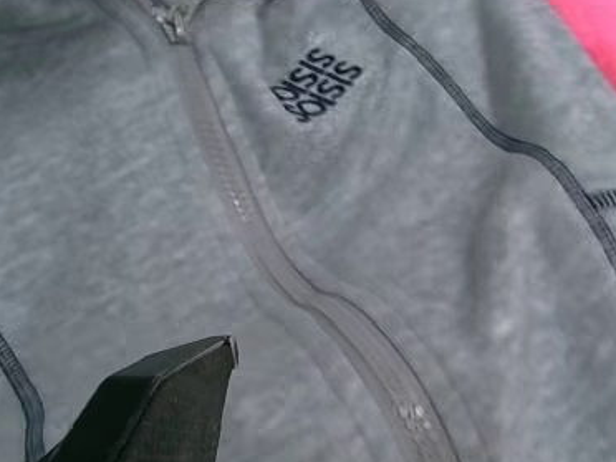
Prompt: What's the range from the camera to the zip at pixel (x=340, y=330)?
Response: 19.0 cm

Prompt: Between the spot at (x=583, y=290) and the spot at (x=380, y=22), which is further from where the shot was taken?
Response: the spot at (x=380, y=22)

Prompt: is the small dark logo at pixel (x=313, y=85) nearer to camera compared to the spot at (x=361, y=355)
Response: no

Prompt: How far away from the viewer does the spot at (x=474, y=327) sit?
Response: 18.0 cm

